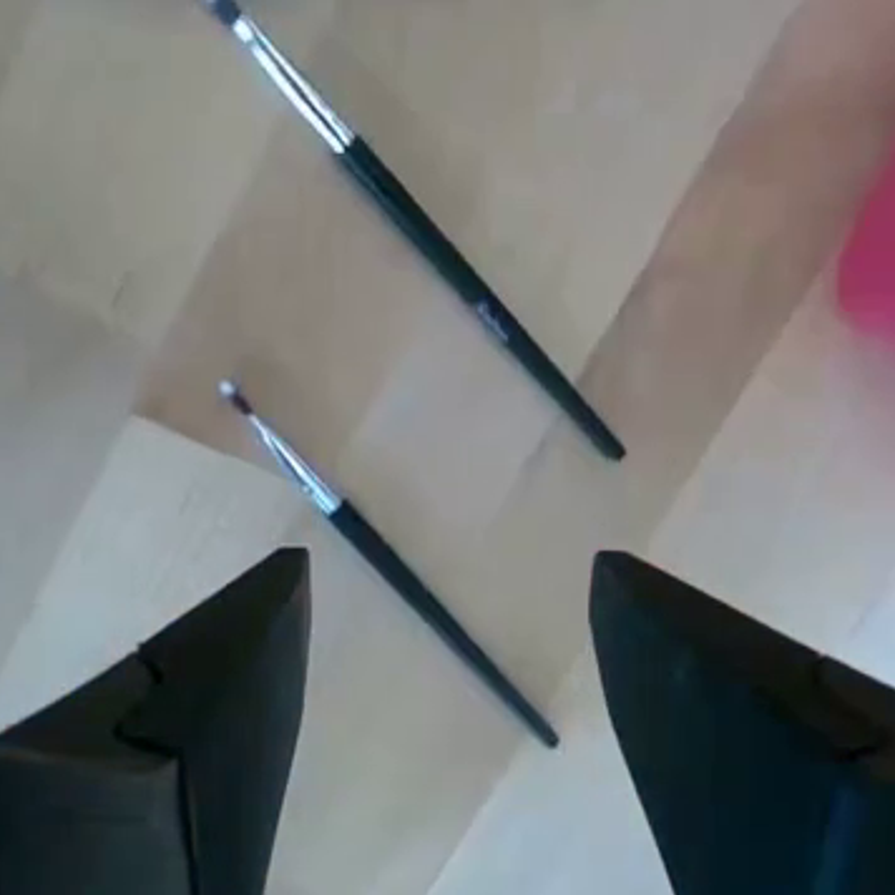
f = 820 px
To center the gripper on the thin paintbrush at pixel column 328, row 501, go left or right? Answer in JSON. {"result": "left"}
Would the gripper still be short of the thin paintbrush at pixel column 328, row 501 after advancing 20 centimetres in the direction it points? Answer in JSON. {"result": false}
